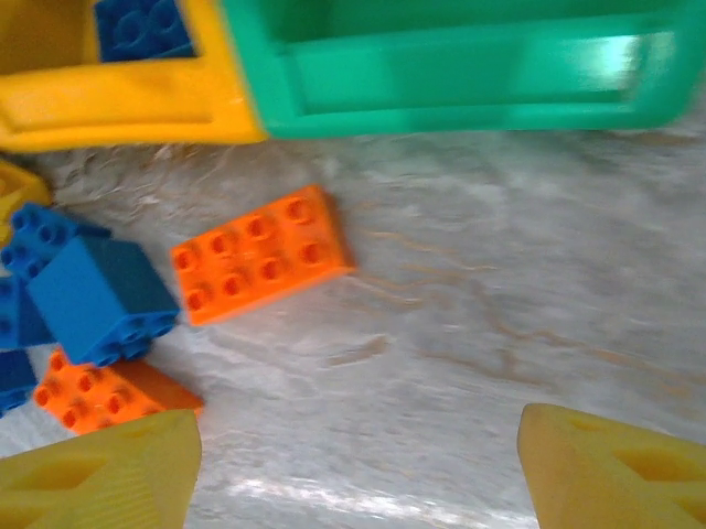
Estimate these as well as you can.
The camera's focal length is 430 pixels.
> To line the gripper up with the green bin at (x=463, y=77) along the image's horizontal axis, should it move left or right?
right
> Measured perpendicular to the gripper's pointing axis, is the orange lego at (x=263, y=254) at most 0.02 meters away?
nope
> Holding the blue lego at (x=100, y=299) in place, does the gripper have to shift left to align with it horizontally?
yep
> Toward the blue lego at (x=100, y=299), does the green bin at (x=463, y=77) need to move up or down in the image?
down
